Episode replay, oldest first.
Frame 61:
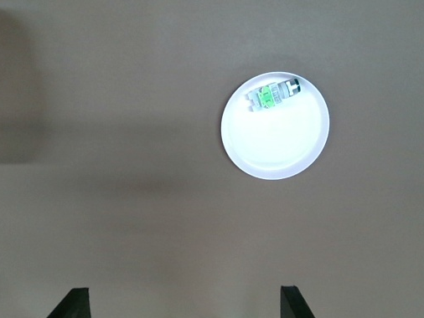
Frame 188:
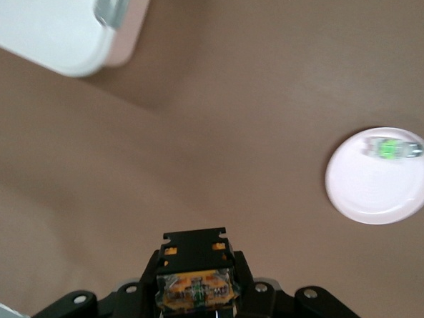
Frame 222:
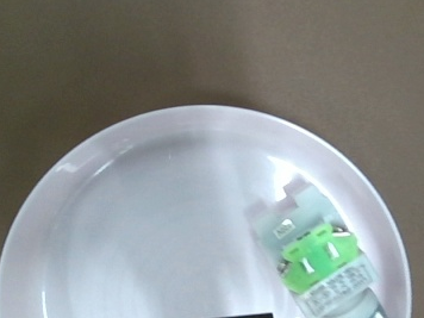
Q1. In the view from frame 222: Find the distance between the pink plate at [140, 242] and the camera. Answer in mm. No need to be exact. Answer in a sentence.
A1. The depth is 213 mm.

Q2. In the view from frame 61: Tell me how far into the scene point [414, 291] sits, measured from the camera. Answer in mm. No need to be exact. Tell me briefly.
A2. 654 mm or so.

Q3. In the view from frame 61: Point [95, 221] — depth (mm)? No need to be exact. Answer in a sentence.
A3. It's roughly 612 mm from the lens.

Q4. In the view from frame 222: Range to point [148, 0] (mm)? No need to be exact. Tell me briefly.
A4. Approximately 209 mm.

